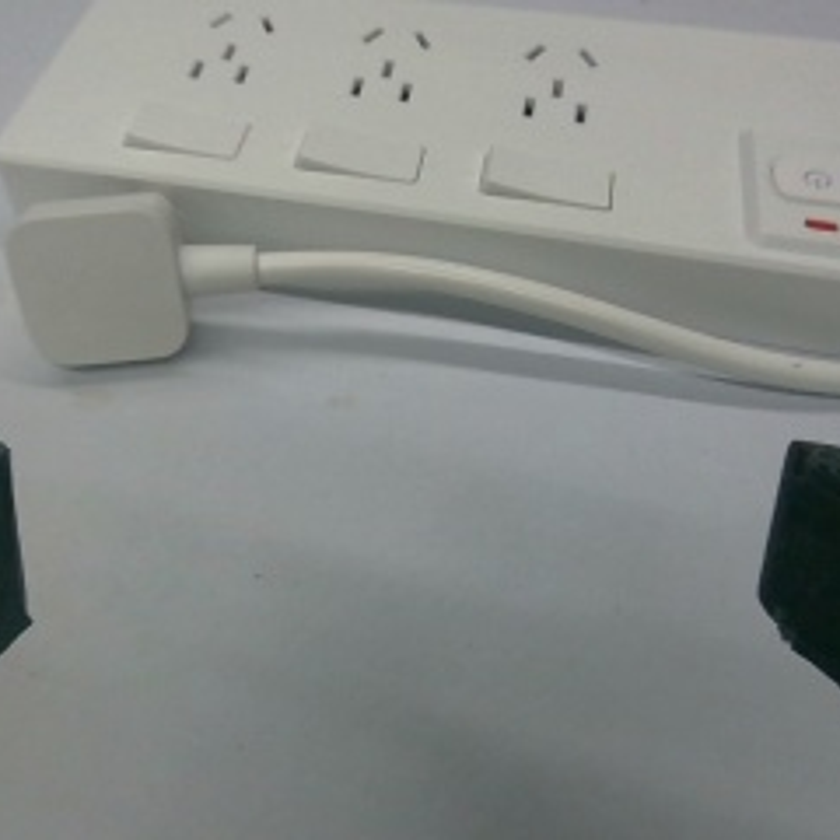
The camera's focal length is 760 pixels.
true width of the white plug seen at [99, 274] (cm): 3.7
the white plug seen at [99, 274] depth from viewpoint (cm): 16.4
